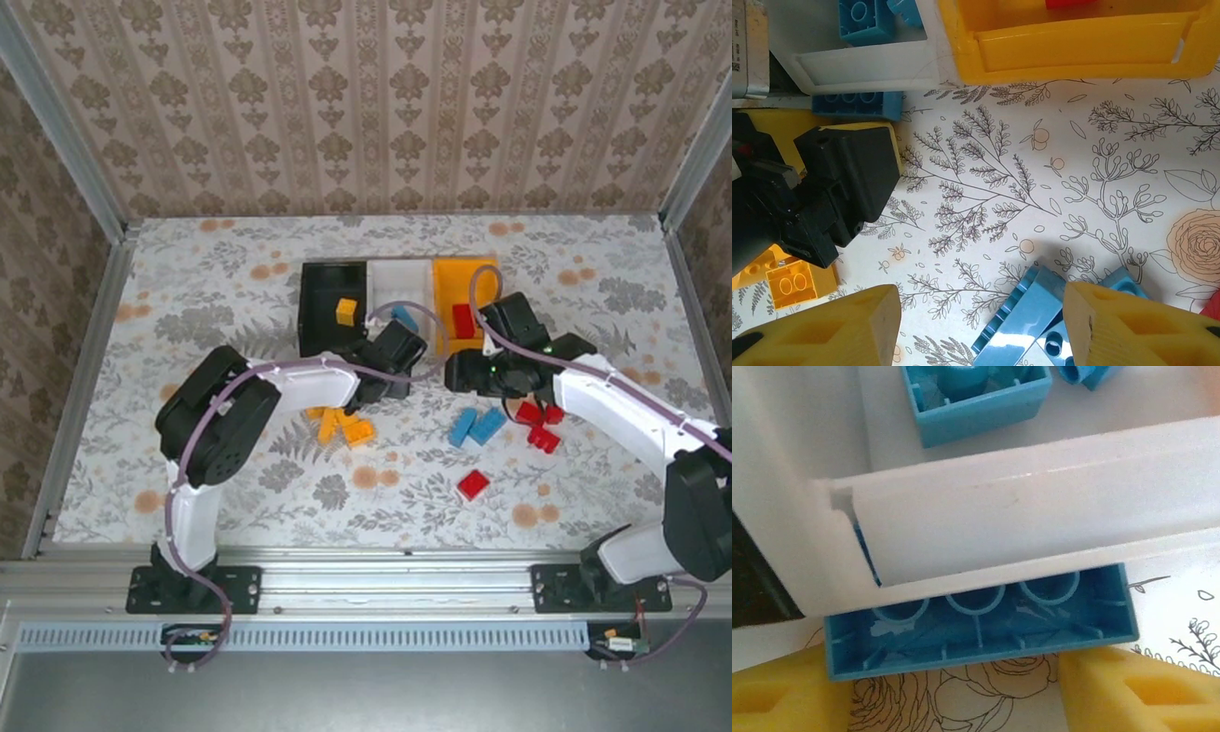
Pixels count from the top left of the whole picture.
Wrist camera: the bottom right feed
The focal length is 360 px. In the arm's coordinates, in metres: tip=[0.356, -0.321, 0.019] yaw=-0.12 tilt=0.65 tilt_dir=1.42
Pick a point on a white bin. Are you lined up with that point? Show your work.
White bin: pixel (1022, 513)
Spot straight below the gripper: (957, 655)
Gap right in the picture ≈ 0.011 m
Gap up in the picture ≈ 0.029 m
Picture right, in the arm's axes = (cos(yaw), sin(yaw)) = (cos(-0.12), sin(-0.12)) = (0.993, -0.120)
Picture up, in the arm's axes = (-sin(yaw), cos(yaw)) = (0.120, 0.993)
Move = gap right × picture right + gap up × picture up = 0.011 × (0.993, -0.120) + 0.029 × (0.120, 0.993) = (0.014, 0.027) m
New position = tip + move = (0.356, -0.321) + (0.014, 0.027) = (0.370, -0.294) m
Distance to move = √(0.014² + 0.027²) = 0.030 m
Lined up (within 0.02 m)? 0.030 ≥ 0.02, so no
